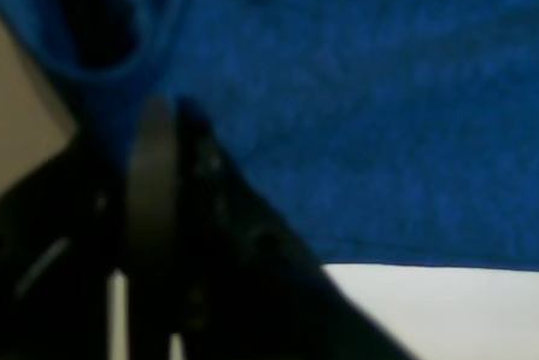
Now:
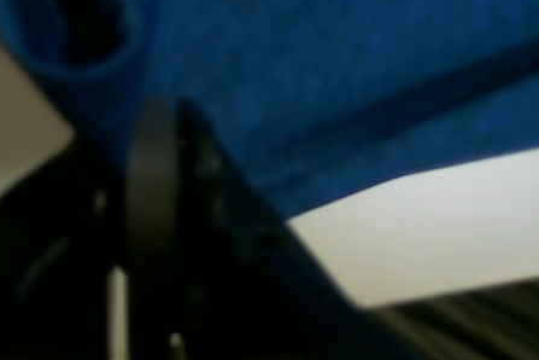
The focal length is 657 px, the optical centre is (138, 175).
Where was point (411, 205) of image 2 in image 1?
[457, 297]
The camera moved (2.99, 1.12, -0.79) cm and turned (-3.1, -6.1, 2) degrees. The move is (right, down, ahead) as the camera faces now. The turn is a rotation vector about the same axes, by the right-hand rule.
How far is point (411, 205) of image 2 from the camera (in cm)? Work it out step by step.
In image 1: (457, 297)
Lens distortion: small
Corrected for the turn = (457, 297) rotated by (3.1, 6.1, -2) degrees = (549, 254)
Shift in x = 549 - 411 = 138 px
Pixels from centre = 549 - 138 = 411 px
Depth = (focal length * move right - pixels from centre * move ahead) / shift = (657 * 2.99 - 411 * (-0.79)) / 138 = (1964.43 - (-324.69)) / 138 = 2289.12 / 138 = 16.6 cm
